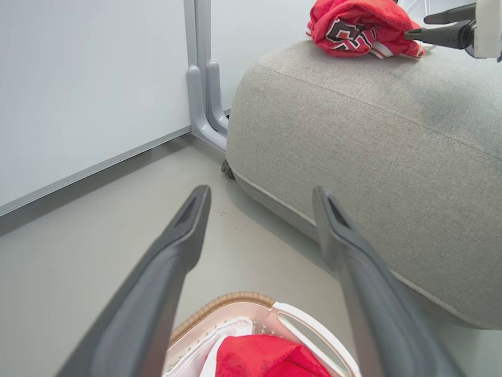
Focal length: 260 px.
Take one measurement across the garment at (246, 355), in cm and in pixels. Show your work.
Physical size ≈ 13.7 cm
Edges: (208, 355), (313, 355)
Apparent size = 313 - 208 = 105 px
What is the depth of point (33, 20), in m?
0.393
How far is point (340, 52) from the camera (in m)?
0.399
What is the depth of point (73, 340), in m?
0.402
